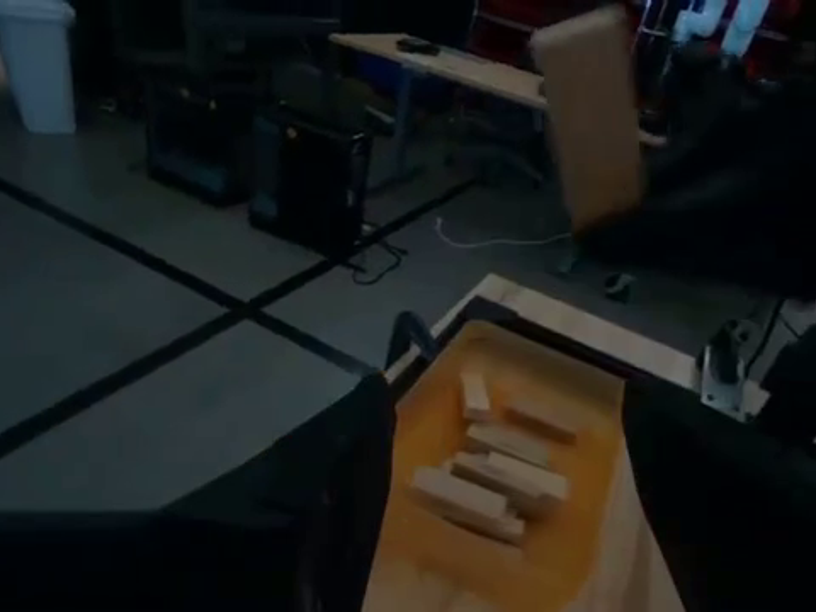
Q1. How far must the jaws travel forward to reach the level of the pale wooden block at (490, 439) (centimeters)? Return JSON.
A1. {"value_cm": 33.6}

